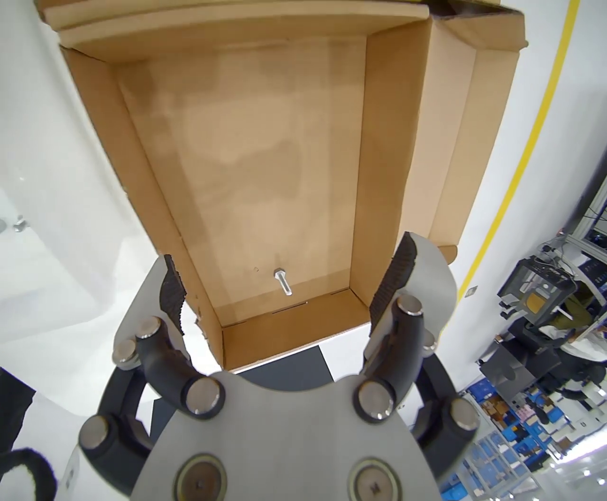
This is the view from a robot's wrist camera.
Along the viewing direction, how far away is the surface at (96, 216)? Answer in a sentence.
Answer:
It's 0.202 m away.
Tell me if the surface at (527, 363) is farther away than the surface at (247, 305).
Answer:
Yes
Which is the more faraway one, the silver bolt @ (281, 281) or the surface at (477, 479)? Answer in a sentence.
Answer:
The farther one is the surface at (477, 479).
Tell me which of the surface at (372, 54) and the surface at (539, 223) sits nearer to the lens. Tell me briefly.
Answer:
The surface at (372, 54).
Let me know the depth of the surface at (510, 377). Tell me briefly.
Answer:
Looks like 2.882 m.
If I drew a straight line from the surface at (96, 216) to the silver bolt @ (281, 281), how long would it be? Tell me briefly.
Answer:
Close to 0.195 m.
